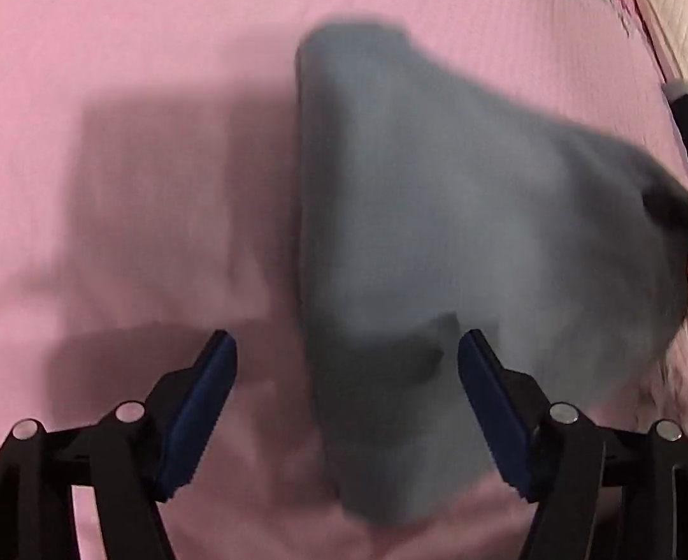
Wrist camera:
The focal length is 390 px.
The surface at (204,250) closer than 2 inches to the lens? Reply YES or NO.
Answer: NO
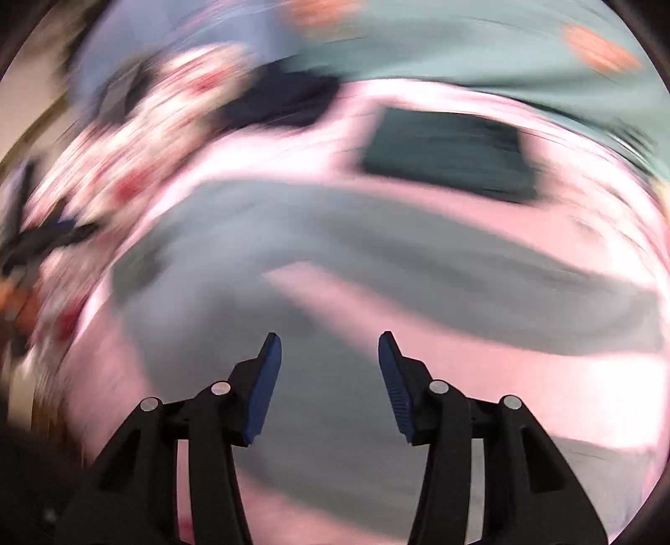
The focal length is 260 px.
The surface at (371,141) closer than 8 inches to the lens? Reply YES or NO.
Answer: NO
